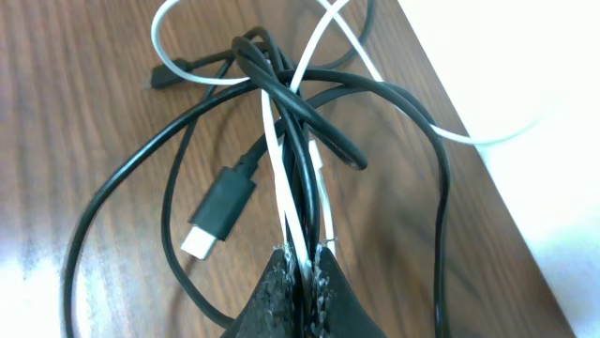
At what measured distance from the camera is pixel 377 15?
29.0 centimetres

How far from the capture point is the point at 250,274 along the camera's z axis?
0.209 metres

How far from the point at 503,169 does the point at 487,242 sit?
6.4 cm

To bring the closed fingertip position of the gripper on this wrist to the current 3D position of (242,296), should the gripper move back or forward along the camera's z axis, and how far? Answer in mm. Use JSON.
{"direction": "forward", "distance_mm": 110}

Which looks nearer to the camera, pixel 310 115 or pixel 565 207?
pixel 310 115

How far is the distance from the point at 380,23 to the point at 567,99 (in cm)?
16.2

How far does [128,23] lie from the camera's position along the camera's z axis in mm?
234

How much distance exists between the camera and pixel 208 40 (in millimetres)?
245

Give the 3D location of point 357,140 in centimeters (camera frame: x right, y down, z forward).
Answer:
(5.0, -2.2, 25.3)

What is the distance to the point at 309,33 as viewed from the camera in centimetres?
26.8

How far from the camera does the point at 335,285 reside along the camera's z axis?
0.228ft

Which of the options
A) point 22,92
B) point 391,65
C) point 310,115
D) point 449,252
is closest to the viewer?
point 310,115

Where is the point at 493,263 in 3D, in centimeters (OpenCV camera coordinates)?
(16.4, 8.0, 25.2)

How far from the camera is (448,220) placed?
25.2cm

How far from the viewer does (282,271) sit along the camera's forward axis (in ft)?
0.256

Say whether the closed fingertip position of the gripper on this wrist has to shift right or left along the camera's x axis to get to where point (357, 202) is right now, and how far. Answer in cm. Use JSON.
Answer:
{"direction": "right", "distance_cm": 4.8}

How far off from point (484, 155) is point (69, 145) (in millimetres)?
328

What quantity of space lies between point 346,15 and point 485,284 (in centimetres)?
26.2

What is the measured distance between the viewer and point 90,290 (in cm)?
18.7

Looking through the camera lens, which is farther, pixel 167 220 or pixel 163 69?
pixel 163 69

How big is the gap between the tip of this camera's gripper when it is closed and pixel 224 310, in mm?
130

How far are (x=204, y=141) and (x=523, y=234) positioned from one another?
0.276 m

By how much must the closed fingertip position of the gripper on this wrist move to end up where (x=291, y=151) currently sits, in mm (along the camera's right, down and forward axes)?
(-2, -40, 9)

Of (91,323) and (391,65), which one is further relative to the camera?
(391,65)

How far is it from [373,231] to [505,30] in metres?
0.176

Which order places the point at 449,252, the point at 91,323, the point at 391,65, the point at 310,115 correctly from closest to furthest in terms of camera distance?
1. the point at 310,115
2. the point at 91,323
3. the point at 449,252
4. the point at 391,65

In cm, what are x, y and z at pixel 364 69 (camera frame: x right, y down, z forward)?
(6.0, -8.8, 27.1)
